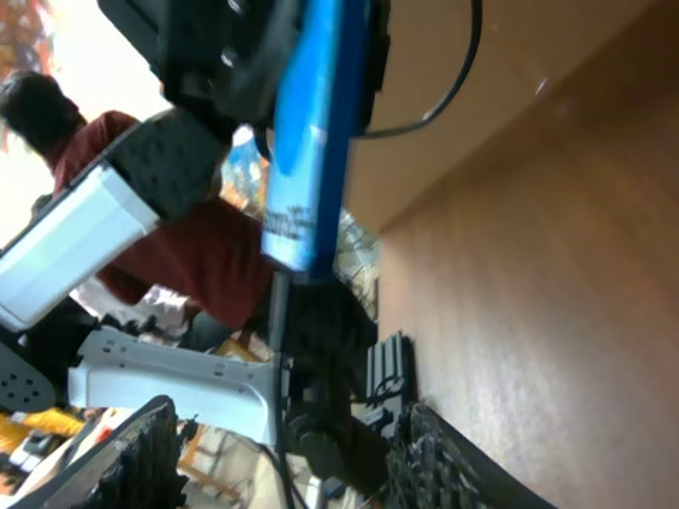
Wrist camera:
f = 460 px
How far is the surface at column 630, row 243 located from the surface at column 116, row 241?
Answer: Roughly 467 millimetres in a straight line.
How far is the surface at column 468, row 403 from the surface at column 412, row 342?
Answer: Straight line: 147 millimetres.
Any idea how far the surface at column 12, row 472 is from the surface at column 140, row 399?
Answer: About 2226 millimetres, straight-line.
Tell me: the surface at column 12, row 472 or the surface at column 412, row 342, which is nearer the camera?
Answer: The surface at column 412, row 342 is closer.
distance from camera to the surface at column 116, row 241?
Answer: Around 319 millimetres.
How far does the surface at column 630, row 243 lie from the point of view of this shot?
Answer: Approximately 472 millimetres.
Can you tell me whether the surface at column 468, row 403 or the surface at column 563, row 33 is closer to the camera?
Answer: The surface at column 468, row 403 is nearer the lens.
